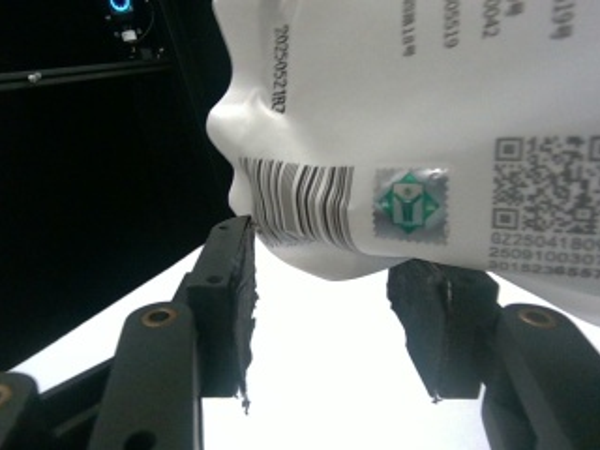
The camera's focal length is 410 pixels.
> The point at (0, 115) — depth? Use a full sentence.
From where the picture was taken, the point at (0, 115) is about 922 mm away.
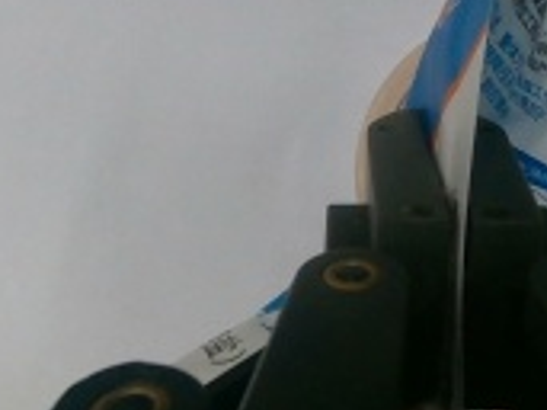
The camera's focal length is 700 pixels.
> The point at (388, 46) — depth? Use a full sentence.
From where the picture was taken, the point at (388, 46) is about 262 mm away.
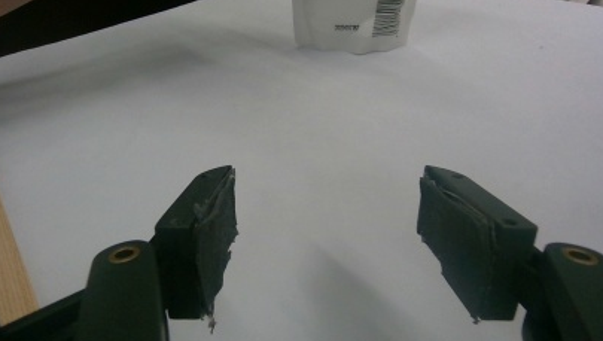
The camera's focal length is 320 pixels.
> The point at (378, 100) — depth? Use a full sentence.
From where the picture was taken, the point at (378, 100) is about 228 mm away.
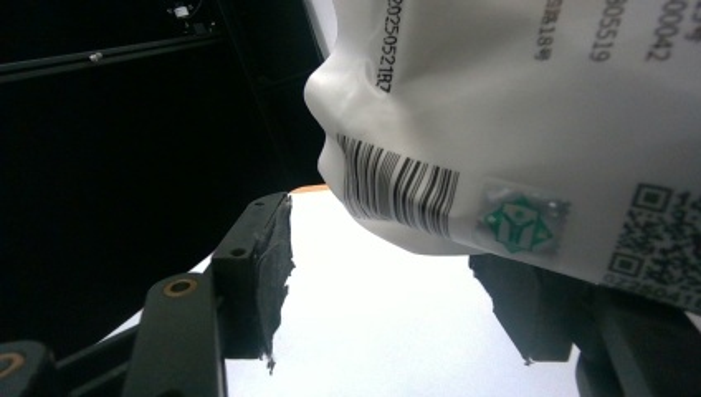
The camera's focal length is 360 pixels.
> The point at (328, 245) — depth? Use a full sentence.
From where the picture was taken, the point at (328, 245) is about 396 mm away.
